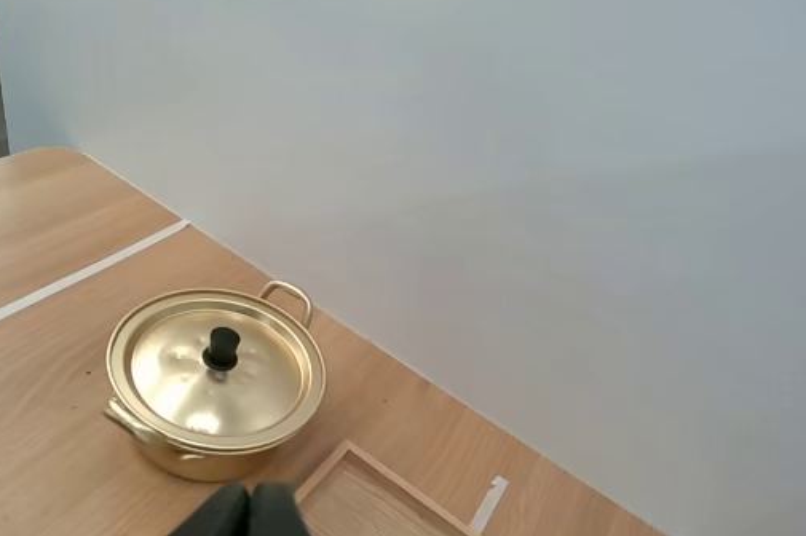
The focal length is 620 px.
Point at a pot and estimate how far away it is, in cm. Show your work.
Pixel: (216, 372)
Endpoints: (115, 394), (324, 373)
Apparent size = √((324 - 115)² + (394 - 373)²) = 210 px
Actual size ≈ 16.3 cm
Distance = focal length × actual size / apparent size = 620 × 16.3 / 210 = 48.1 cm
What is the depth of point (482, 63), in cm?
46.5
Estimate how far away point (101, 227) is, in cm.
68.7
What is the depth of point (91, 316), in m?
0.588
